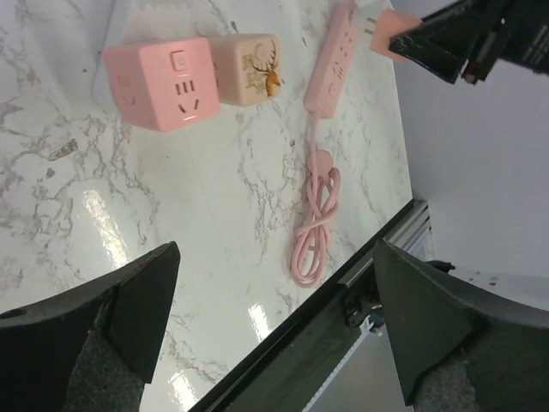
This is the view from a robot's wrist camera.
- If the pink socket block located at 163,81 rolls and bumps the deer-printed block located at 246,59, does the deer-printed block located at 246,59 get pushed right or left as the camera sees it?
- Right.
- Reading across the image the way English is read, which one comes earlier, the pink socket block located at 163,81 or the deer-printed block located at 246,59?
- The pink socket block.
